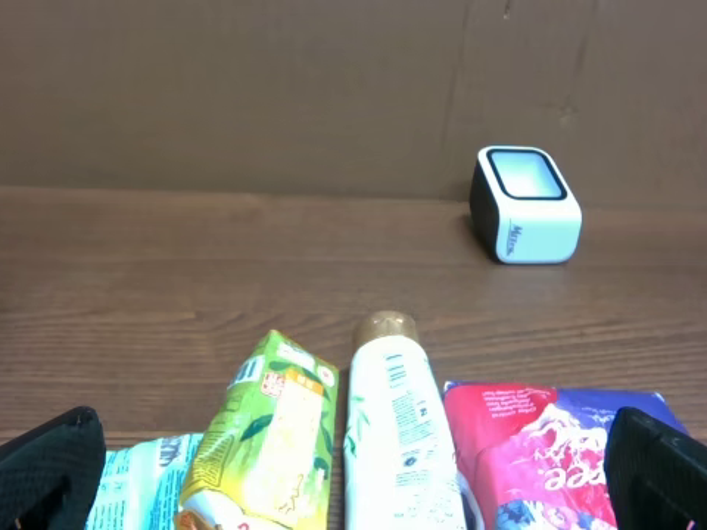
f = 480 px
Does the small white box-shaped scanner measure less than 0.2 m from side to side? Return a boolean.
True
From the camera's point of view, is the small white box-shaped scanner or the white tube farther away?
The small white box-shaped scanner.
